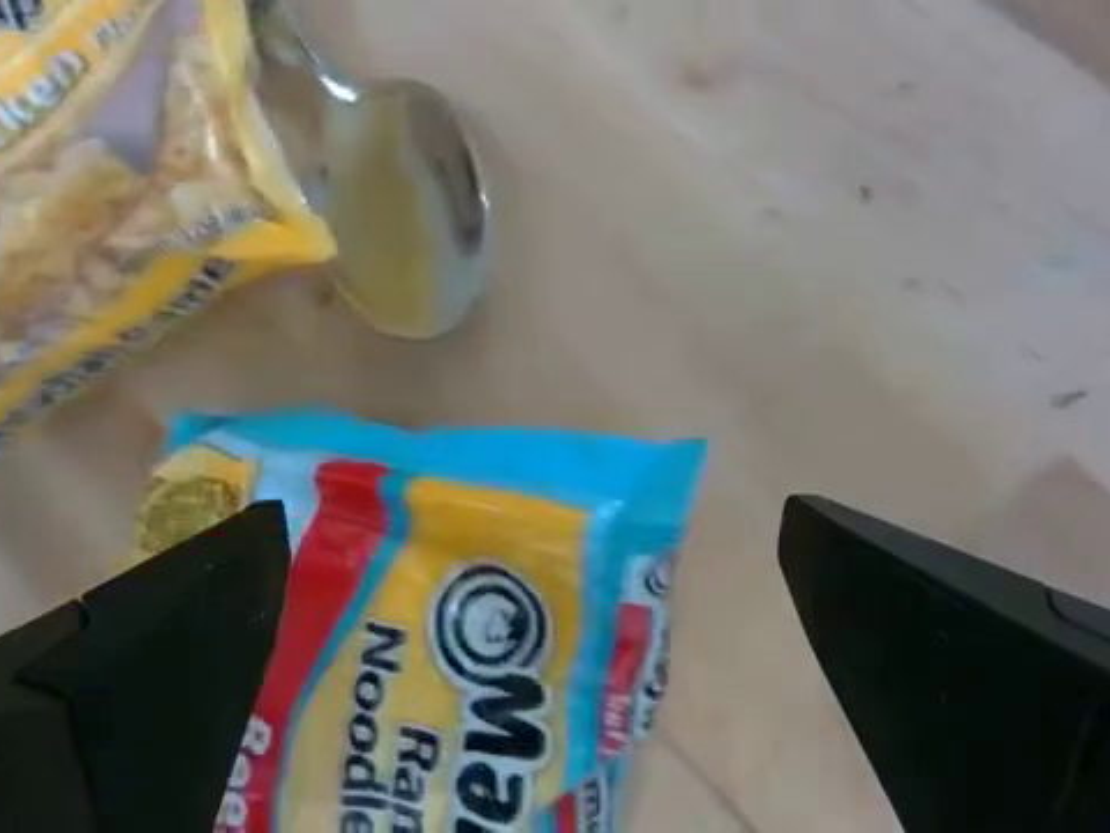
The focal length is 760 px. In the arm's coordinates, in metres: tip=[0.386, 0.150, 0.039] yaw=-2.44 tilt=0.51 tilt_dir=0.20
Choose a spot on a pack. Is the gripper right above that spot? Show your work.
Pack: pixel (533, 531)
Spot straight below the gripper: (576, 525)
Gap right in the image ≈ -0.007 m
Gap up in the image ≈ -0.002 m
Image right, in the arm's axes = (cos(yaw), sin(yaw)) = (cos(-2.44), sin(-2.44)) = (-0.764, -0.645)
Image up, in the arm's axes = (-sin(yaw), cos(yaw)) = (0.645, -0.764)
Move = gap right × image right + gap up × image up = -0.007 × (-0.764, -0.645) + (-0.002) × (0.645, -0.764) = (0.004, 0.006) m
New position = tip + move = (0.386, 0.150) + (0.004, 0.006) = (0.390, 0.156) m
Length of the move = √(0.004² + 0.006²) = 0.007 m
Lined up (within 0.02 m)? 0.007 < 0.02, so yes
